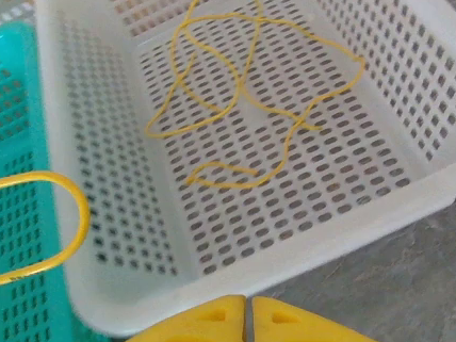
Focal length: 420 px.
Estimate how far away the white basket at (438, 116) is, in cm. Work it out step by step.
Actual size ≈ 26.5 cm
Edges: (52, 166), (442, 0)
Size in the image = √((442 - 52)² + (166 - 0)²) = 424 px
Depth = focal length · actual size / size in the image = 420 · 26.5 / 424 = 26.2 cm
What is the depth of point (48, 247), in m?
0.240
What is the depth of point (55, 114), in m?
0.289
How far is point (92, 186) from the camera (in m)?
0.272
